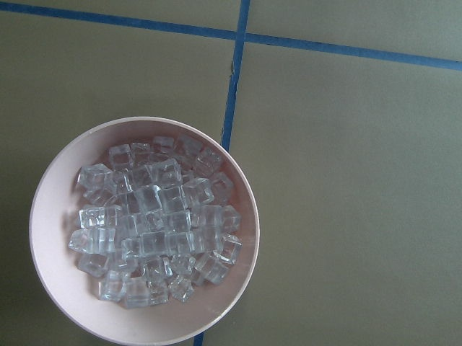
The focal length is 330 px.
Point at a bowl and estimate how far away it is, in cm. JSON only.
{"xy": [172, 322], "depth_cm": 32.8}
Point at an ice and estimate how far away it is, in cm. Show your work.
Location: (92, 263)
Opposite edges: (80, 259), (107, 268)
Size in pixels = sqrt((107 - 80)**2 + (268 - 259)**2) = 28 px
Real size ~ 2.9 cm
Distance from the camera = focal length * real size / size in pixels = 330 * 2.9 / 28 = 34.2 cm
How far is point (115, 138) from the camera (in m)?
0.323
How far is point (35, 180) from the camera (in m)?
0.392
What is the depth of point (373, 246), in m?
0.387
